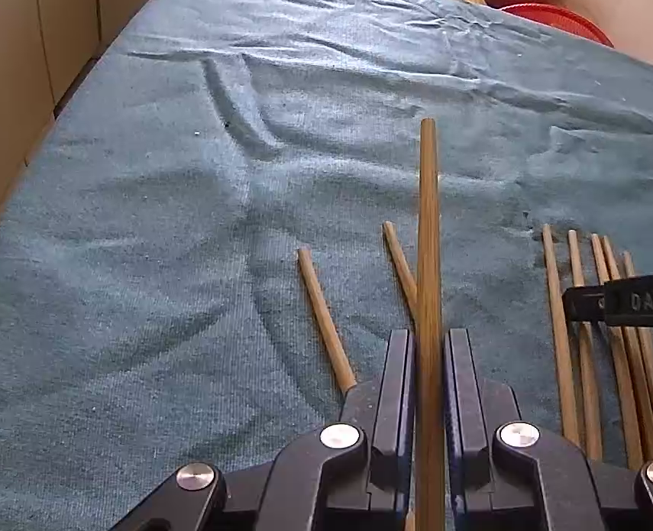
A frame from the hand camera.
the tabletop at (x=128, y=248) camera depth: 0.216 metres.
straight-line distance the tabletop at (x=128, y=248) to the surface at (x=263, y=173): 0.087 metres.
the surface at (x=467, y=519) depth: 0.068 metres.
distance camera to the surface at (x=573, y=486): 0.063 metres.
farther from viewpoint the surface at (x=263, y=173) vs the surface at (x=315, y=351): The surface at (x=263, y=173).
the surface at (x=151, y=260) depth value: 0.214 metres.
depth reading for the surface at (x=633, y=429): 0.189 metres.
